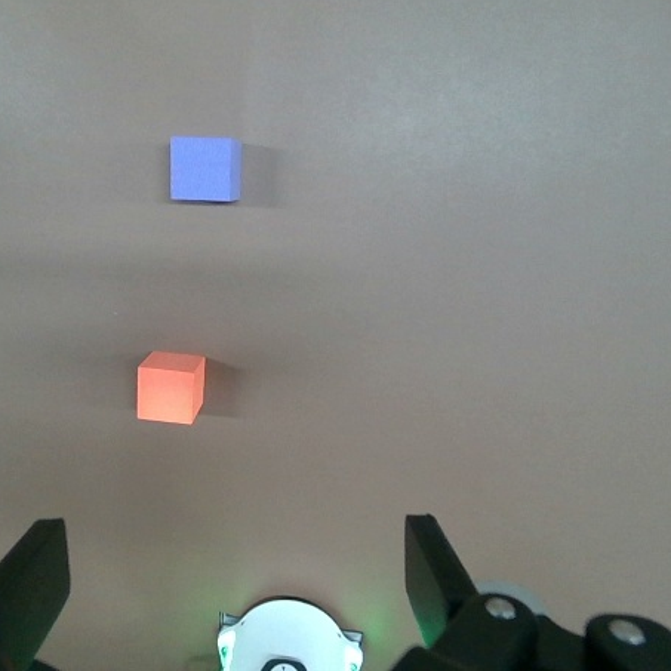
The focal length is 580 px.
**If this photo were flipped left to right, which half would the blue block at (203, 163) appear in, right or left?**
right

**If only the right half of the picture were kept, would the orange block at (171, 390) be cropped out?**
yes

